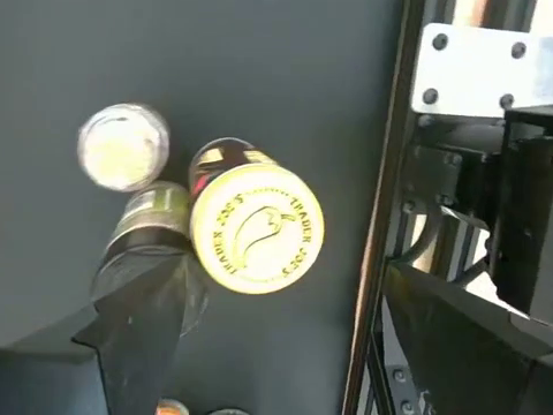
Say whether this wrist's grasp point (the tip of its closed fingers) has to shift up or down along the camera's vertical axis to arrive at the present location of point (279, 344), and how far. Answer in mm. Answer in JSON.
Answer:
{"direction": "down", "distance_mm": 85}

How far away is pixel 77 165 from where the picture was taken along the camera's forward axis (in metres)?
0.216

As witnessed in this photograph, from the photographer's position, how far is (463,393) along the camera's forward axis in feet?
0.248

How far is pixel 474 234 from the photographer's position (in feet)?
0.898

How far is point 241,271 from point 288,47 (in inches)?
5.90

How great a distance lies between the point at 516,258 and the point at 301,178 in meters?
0.133

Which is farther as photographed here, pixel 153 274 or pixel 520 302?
pixel 520 302

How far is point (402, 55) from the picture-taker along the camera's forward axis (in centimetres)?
23.8

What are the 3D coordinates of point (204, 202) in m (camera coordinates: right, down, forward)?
(-0.026, -0.002, 0.133)

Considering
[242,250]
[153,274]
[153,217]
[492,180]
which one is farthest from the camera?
[492,180]

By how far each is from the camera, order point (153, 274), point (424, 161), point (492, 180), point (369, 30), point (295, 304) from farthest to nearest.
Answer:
point (295, 304)
point (369, 30)
point (424, 161)
point (492, 180)
point (153, 274)

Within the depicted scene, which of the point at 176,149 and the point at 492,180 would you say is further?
the point at 176,149

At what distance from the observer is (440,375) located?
0.082m

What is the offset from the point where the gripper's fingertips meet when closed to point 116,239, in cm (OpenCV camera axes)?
(-7.1, -0.6, 4.3)

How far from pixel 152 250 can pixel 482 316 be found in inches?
4.20

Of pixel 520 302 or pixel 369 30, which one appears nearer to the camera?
pixel 520 302

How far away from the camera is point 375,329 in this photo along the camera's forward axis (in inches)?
11.18

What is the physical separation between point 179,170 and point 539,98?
0.594 feet

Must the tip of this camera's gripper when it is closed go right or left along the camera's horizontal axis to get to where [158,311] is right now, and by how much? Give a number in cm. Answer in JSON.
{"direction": "left", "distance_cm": 3.0}

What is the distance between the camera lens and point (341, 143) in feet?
0.819

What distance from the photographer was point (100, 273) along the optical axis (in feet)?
0.445

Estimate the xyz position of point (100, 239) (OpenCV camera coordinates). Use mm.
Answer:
(-112, 20, 232)

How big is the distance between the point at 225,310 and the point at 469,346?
0.212 meters

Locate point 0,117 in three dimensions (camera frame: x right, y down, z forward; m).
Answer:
(-0.155, -0.051, 0.199)

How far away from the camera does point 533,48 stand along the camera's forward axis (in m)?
0.239

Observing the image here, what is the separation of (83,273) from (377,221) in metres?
0.201

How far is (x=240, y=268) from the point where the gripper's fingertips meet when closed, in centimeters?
3.2
